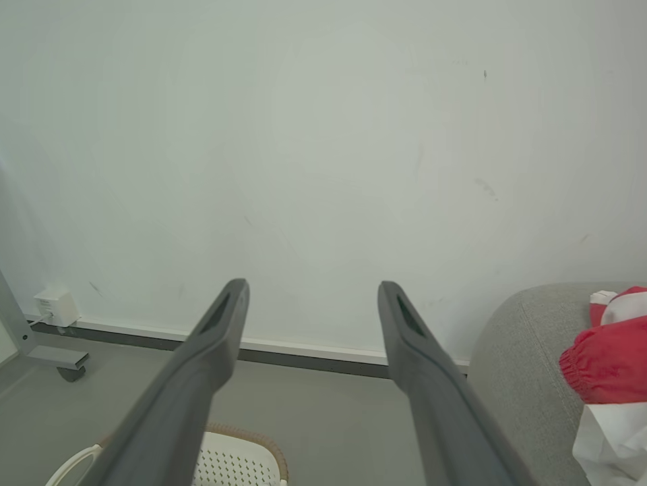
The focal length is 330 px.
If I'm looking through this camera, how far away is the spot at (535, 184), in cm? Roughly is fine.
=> 51 centimeters or so.
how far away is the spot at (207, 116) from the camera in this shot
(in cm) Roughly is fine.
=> Roughly 57 centimeters from the viewpoint.
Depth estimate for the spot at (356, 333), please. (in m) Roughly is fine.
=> Approximately 0.70 meters.
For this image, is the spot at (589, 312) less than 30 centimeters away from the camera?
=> Nope.
